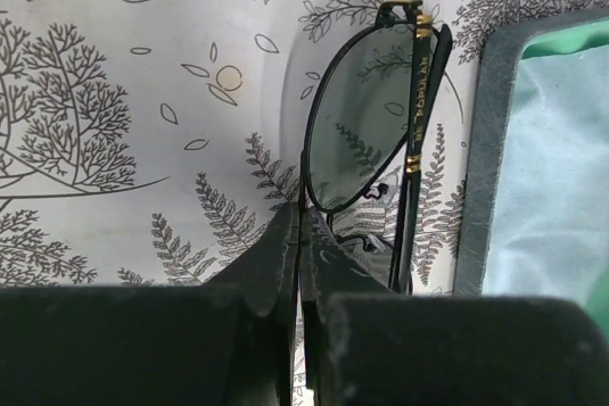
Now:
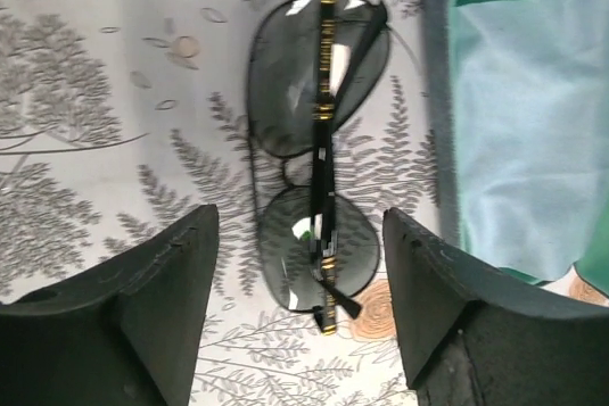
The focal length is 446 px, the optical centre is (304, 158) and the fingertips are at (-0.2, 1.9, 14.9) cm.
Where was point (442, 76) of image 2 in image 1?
[495, 131]
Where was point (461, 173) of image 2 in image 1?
[492, 229]
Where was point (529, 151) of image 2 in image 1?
[552, 207]
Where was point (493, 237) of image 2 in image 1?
[505, 290]
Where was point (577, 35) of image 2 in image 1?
out of view
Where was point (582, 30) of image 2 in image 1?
out of view
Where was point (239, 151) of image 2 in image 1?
[269, 200]
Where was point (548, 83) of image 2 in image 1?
[587, 143]
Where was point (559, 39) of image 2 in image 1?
[601, 99]
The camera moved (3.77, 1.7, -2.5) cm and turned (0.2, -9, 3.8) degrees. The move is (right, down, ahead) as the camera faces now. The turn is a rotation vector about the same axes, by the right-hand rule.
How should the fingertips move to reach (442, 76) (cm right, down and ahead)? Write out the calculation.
In image 1: (495, 131)
Lens distortion: small
Corrected for the turn = (495, 131) rotated by (-0.2, 9, -3.8) degrees = (582, 114)
Parallax in x = 582 − 442 = 140 px
Pixels from centre = 582 − 304 = 278 px
Depth = (focal length × move right − pixels from centre × move ahead) / parallax = (446 × 3.77 − 278 × (-2.5)) / 140 = (1681.42 − (-695)) / 140 = 2376.42 / 140 = 17.0 cm
Right of the camera = (x − centre x) × depth / focal length = (442 − 304) × 17.0 / 446 = 5.3 cm
Down from the camera = (y − centre y) × depth / focal length = (76 − 158) × 17.0 / 446 = -3.1 cm
Offset = (right, down, depth) − fingertips = (5.3, -3.1, 17.0) − (-0.2, 1.9, 14.9) = (5.5, -5.0, 2.1) cm
Would the fingertips close on that exact spot? no
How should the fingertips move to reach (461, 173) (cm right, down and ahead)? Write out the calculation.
In image 1: (492, 229)
Lens distortion: small
Corrected for the turn = (492, 229) rotated by (-0.2, 9, -3.8) degrees = (586, 221)
Parallax in x = 586 − 461 = 125 px
Pixels from centre = 586 − 304 = 282 px
Depth = (focal length × move right − pixels from centre × move ahead) / parallax = (446 × 3.77 − 282 × (-2.5)) / 125 = (1681.42 − (-705)) / 125 = 2386.42 / 125 = 19.1 cm
Right of the camera = (x − centre x) × depth / focal length = (461 − 304) × 19.1 / 446 = 6.7 cm
Down from the camera = (y − centre y) × depth / focal length = (173 − 158) × 19.1 / 446 = 0.6 cm
Offset = (right, down, depth) − fingertips = (6.7, 0.6, 19.1) − (-0.2, 1.9, 14.9) = (6.9, -1.3, 4.2) cm
Would the fingertips close on that exact spot? no
